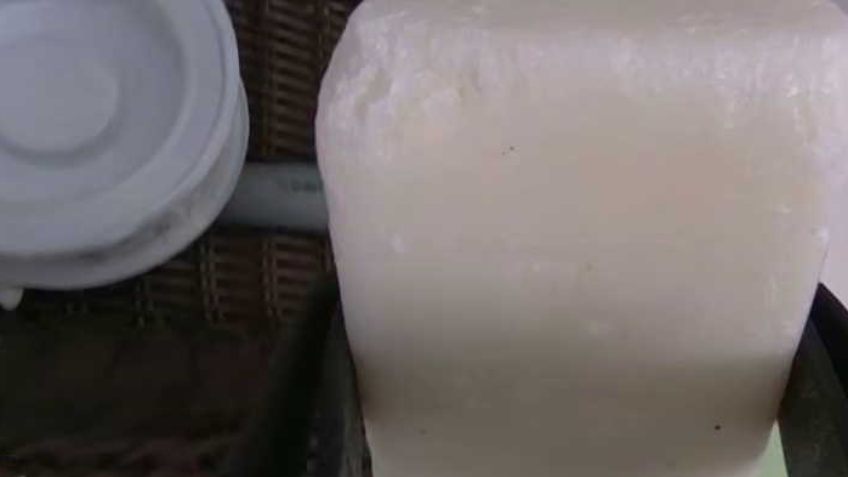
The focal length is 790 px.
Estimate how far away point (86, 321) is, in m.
0.262
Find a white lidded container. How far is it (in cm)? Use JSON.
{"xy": [29, 92], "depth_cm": 23.0}
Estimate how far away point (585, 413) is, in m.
0.101
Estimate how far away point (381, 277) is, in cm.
9.0
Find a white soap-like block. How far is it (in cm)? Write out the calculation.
Location: (573, 237)
Edge pixels: (335, 259), (824, 259)
Apparent size = 824 − 335 = 489 px
True size ≈ 5.5 cm
Depth = focal length × true size ÷ apparent size = 790 × 5.5 ÷ 489 = 8.9 cm
